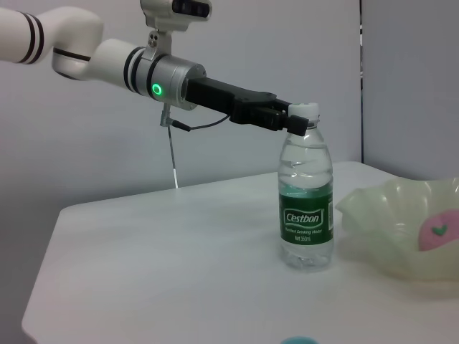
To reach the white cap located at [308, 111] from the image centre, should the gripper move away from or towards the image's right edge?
towards
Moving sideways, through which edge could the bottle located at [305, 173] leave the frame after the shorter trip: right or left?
right
